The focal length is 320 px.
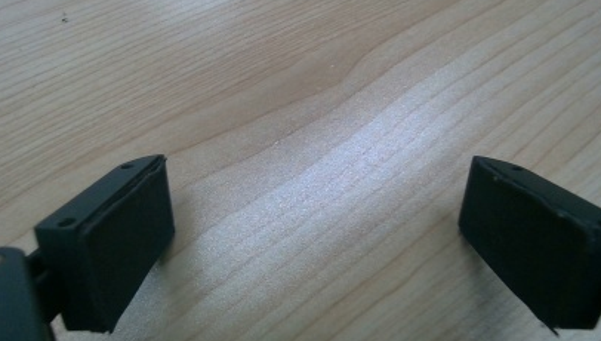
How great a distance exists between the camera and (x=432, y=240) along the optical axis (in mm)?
99

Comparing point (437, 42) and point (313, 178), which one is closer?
point (313, 178)

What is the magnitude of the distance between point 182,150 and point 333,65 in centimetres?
6.5

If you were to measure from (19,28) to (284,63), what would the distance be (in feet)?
0.36

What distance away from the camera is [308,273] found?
0.09 meters

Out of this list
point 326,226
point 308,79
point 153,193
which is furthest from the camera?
point 308,79

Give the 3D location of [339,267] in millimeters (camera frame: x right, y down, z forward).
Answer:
(12, 29, 95)

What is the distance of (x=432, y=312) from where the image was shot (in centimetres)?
9.1

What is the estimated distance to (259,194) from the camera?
10.3 centimetres

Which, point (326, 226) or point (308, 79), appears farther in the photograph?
point (308, 79)

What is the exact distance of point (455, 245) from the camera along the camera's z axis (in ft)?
0.32

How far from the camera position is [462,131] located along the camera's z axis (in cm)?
11.5

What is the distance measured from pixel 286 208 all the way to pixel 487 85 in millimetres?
91

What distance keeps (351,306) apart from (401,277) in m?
0.02

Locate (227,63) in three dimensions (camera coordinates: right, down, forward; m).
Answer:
(-0.028, -0.042, 0.124)

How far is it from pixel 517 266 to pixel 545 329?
0.04m

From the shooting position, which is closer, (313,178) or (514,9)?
(313,178)

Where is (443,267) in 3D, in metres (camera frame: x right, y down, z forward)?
(0.043, 0.029, 0.096)

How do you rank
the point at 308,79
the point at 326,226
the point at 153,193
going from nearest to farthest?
the point at 153,193 → the point at 326,226 → the point at 308,79

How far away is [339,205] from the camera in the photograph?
102 millimetres

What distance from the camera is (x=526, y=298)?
7.0cm

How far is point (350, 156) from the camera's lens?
10.9cm

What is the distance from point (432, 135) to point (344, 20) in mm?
62
